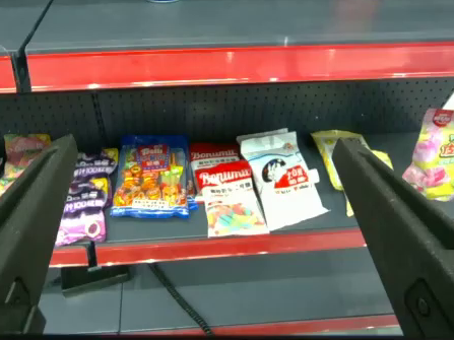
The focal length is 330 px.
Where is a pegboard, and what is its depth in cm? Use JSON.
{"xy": [213, 113], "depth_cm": 81.0}
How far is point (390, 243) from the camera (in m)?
0.094
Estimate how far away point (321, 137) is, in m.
0.853
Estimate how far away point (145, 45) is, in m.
0.368
